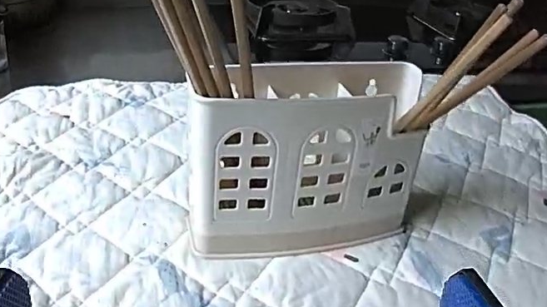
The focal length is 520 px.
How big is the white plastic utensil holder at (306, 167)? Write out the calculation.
Actual span ≈ 15.7 cm
Opposite edges: (307, 62), (307, 251)
Apparent span = 251 - 62 = 189 px
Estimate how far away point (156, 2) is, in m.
0.293
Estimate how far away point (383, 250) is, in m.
0.423
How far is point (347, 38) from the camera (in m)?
0.985
